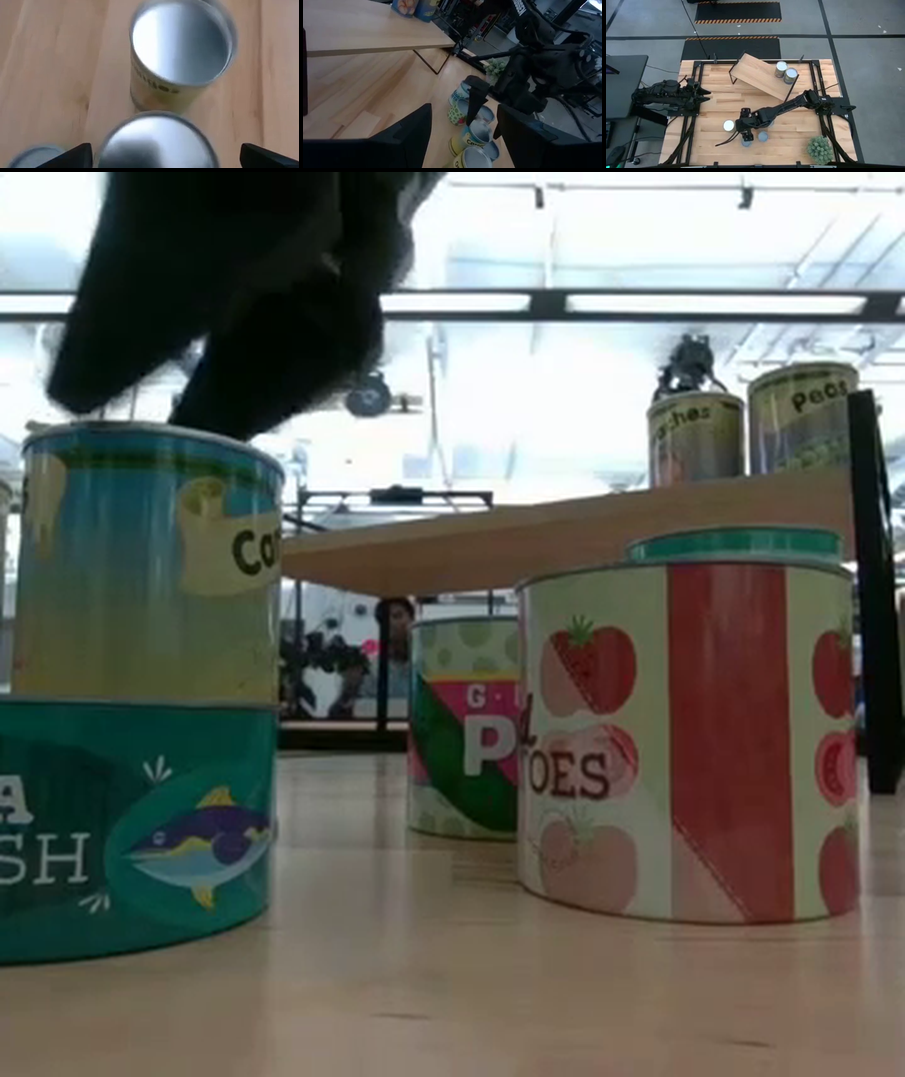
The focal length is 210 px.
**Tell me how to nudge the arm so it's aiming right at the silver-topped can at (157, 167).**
left 0.7cm; down 0.9cm

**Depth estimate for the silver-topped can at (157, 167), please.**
approximately 11.1cm

